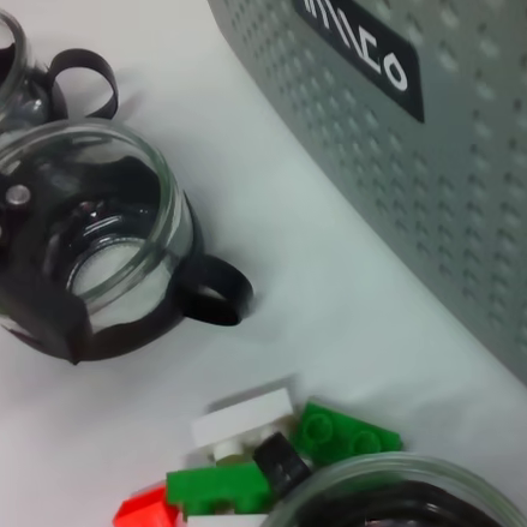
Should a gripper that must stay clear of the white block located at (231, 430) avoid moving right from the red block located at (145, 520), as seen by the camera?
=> yes
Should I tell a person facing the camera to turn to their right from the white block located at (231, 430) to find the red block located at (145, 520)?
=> yes
